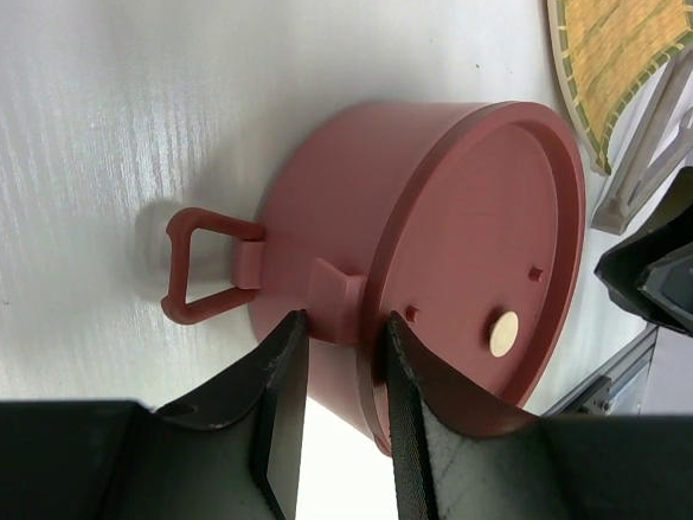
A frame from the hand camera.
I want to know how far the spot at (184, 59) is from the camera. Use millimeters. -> About 144 mm from the camera.
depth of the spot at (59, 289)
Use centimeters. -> Its depth is about 13.5 cm.
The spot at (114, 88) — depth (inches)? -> The spot at (114, 88) sits about 5.2 in away.
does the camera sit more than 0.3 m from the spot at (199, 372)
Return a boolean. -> False
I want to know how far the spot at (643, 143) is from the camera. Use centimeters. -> 42.5 cm.
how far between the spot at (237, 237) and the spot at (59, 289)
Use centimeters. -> Roughly 5.7 cm.
